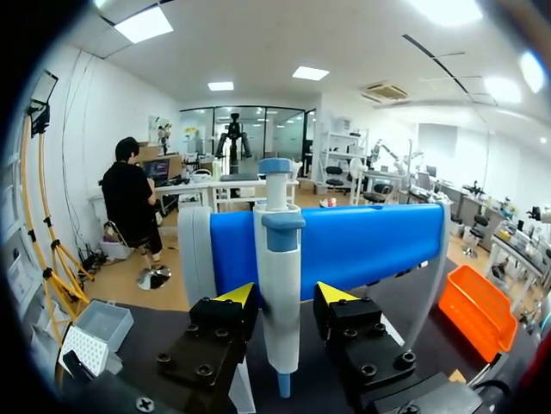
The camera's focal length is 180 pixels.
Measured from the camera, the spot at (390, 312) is 12.6 inches away.
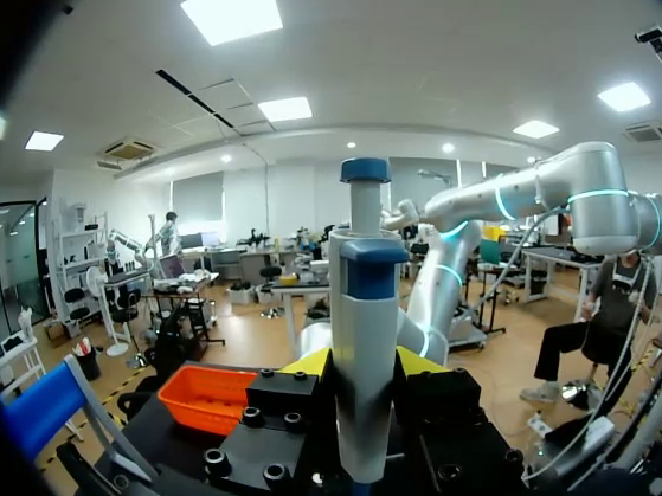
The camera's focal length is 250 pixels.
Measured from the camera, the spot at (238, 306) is 141.4 inches away.
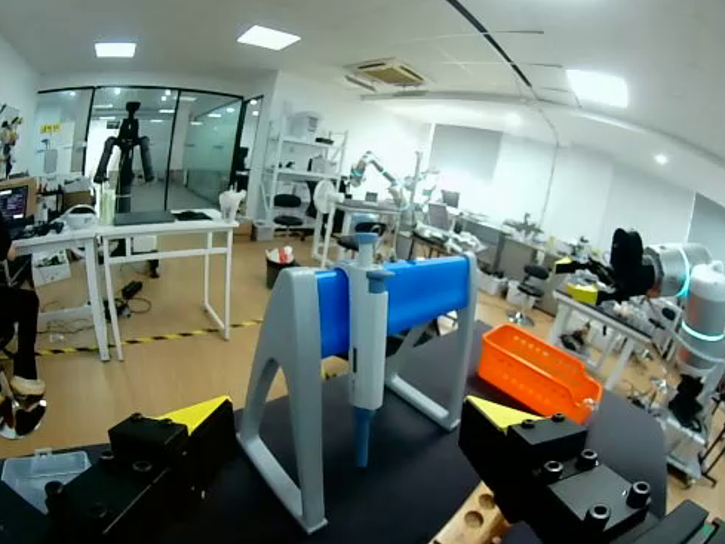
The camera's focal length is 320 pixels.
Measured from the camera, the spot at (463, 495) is 12.9 inches away.
